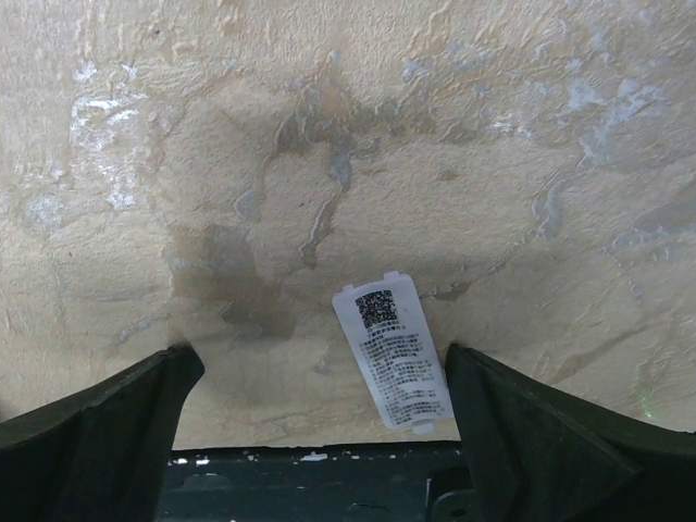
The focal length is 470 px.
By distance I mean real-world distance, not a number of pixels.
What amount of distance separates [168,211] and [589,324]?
12.8 cm

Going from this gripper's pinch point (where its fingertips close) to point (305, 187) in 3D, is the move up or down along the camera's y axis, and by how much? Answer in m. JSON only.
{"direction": "up", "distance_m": 0.047}

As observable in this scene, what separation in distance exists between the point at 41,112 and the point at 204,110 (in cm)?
3.8

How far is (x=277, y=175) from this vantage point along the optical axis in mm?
116

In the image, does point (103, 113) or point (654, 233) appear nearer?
point (103, 113)

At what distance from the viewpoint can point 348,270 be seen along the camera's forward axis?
0.437 ft

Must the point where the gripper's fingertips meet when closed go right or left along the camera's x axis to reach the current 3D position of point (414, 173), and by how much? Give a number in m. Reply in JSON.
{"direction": "right", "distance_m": 0.026}

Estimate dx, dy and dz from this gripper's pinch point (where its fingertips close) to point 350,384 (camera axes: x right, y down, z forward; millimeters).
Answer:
(11, 13, 12)

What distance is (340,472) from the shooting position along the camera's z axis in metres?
0.18

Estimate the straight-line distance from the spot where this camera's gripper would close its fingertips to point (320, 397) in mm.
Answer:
24

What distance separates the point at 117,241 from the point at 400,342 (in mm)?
88

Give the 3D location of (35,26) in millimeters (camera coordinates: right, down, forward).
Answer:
(-66, -49, 95)

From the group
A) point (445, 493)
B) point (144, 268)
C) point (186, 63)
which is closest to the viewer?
point (186, 63)

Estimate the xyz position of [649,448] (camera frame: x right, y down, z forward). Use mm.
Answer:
(40, 25, 64)

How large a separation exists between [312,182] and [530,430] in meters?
0.07

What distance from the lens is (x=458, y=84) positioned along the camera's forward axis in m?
0.11

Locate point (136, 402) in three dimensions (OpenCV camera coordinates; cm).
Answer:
(-4.8, 3.2, 10.5)

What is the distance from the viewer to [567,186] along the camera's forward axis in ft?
0.40

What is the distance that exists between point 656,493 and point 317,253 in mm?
90

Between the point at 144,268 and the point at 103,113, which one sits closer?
the point at 103,113

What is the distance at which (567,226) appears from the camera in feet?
0.42

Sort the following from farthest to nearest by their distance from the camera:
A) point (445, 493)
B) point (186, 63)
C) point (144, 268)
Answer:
point (445, 493)
point (144, 268)
point (186, 63)

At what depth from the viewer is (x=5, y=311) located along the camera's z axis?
13.6 centimetres

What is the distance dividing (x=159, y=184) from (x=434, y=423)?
125 mm

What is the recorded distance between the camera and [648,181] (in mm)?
122

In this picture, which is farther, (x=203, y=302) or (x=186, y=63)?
(x=203, y=302)

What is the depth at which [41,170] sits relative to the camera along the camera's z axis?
0.11 metres
